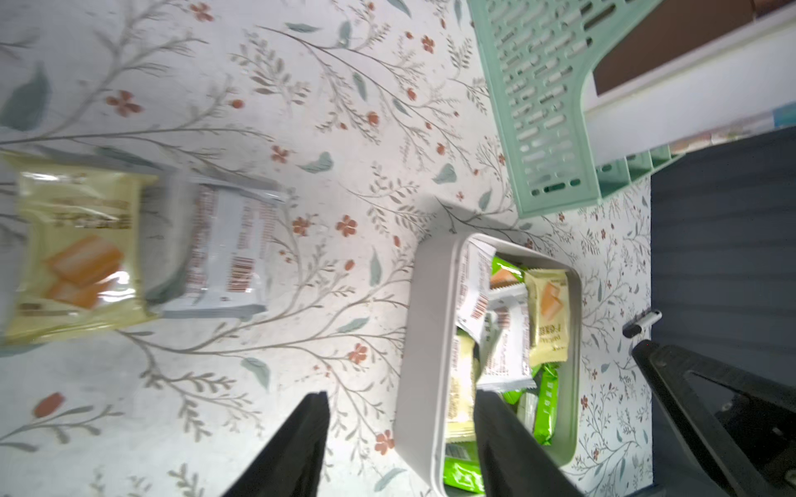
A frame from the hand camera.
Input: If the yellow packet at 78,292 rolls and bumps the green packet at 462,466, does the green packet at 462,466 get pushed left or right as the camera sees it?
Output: right
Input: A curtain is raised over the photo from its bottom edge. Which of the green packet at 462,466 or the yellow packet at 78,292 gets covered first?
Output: the green packet
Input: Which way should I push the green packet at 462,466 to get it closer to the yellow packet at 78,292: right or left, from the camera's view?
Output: left
